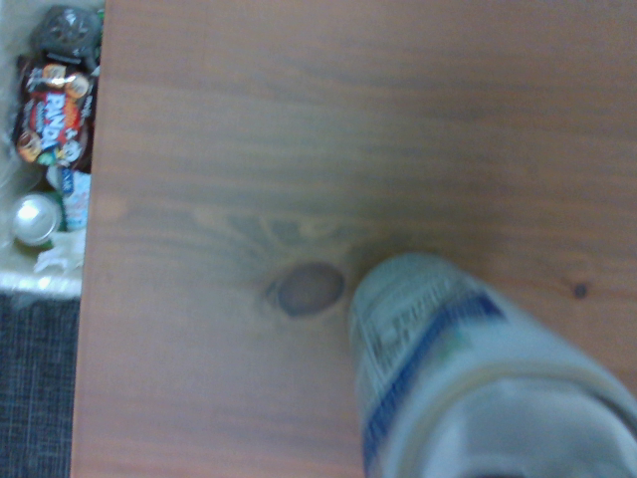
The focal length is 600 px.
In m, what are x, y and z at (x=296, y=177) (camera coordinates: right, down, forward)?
(-0.011, -0.025, 0.273)

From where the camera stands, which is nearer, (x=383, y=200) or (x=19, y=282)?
(x=383, y=200)

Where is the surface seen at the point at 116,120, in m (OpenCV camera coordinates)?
(-0.090, -0.050, 0.270)

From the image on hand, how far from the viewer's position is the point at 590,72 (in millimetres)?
269

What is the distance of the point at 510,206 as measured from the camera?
274 millimetres

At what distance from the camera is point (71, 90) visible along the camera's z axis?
0.822m

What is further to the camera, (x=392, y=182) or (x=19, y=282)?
(x=19, y=282)

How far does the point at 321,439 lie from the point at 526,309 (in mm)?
112

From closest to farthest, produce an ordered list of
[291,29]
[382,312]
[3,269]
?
[382,312] < [291,29] < [3,269]

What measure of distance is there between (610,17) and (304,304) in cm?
18.6

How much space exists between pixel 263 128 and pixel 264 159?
14 mm

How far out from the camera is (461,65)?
0.881 feet

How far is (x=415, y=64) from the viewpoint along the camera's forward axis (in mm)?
269

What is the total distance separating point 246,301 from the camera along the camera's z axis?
27.8 centimetres

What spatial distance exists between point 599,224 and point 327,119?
13.1 cm

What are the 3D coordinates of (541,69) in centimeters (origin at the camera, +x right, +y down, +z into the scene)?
(9.8, -7.2, 26.9)

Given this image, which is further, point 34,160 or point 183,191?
point 34,160

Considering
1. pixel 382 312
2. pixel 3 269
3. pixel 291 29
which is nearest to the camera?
pixel 382 312

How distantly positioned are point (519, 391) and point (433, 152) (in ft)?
0.458

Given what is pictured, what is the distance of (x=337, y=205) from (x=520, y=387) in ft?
0.447

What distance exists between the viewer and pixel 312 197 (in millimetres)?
273

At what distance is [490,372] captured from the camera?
0.522 feet

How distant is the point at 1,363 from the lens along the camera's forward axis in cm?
120.6
